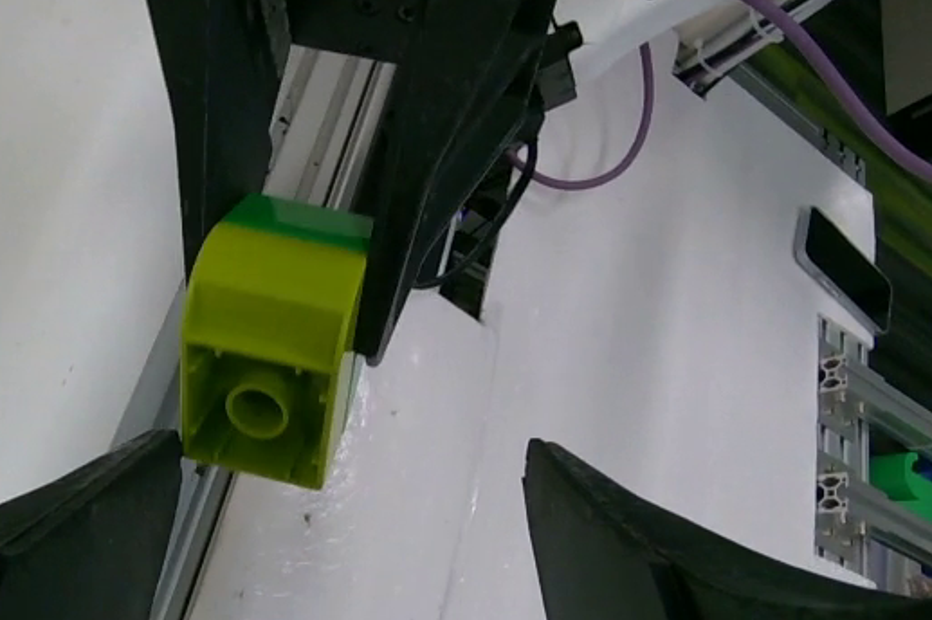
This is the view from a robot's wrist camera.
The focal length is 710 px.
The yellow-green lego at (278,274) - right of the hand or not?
Nope.
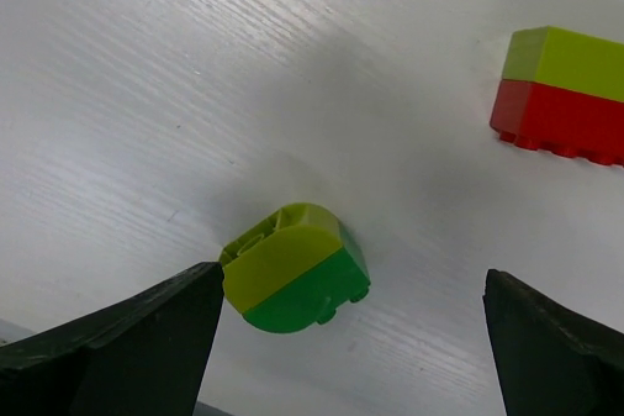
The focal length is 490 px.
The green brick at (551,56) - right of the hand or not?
Yep.
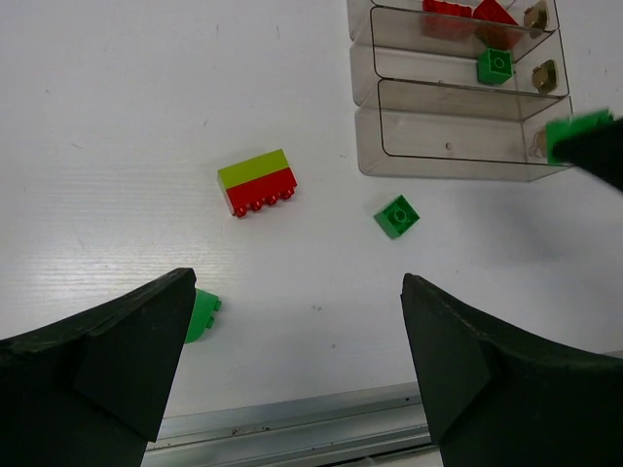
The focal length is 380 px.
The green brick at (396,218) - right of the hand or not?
Yep.
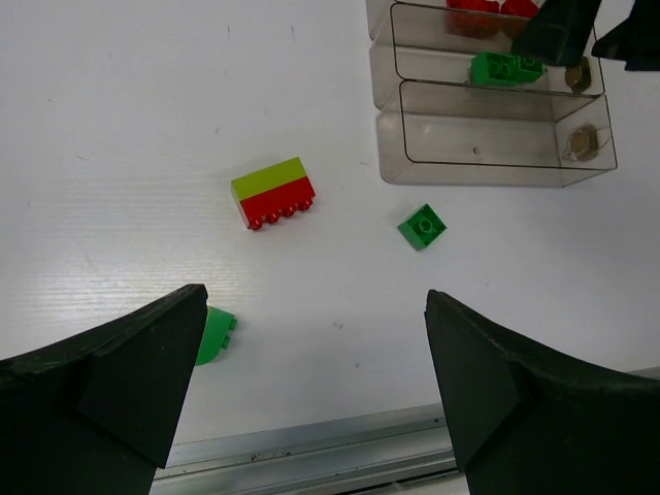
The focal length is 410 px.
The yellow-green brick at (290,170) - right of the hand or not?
Nope.
